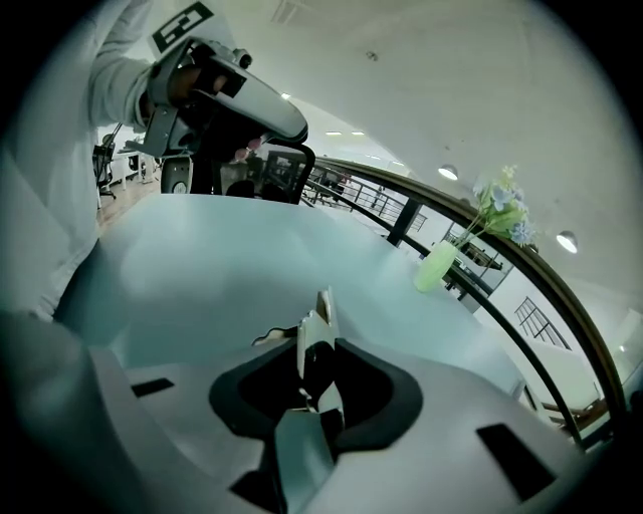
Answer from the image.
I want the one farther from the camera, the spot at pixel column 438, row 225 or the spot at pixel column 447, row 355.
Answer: The spot at pixel column 438, row 225.
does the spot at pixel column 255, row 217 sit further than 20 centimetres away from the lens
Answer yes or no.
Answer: Yes.
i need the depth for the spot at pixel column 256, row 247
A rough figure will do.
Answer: 24 centimetres.
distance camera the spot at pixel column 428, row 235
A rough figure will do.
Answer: 538 centimetres.
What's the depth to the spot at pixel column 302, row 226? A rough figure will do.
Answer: 39 centimetres.
